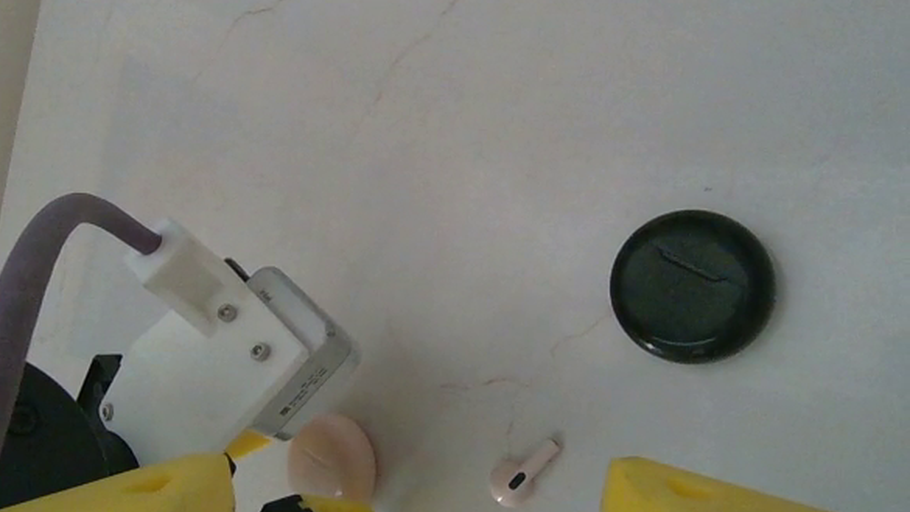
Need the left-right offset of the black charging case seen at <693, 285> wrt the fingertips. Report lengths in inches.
3.4 in to the right
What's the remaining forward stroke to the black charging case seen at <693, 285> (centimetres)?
approximately 9.7 cm
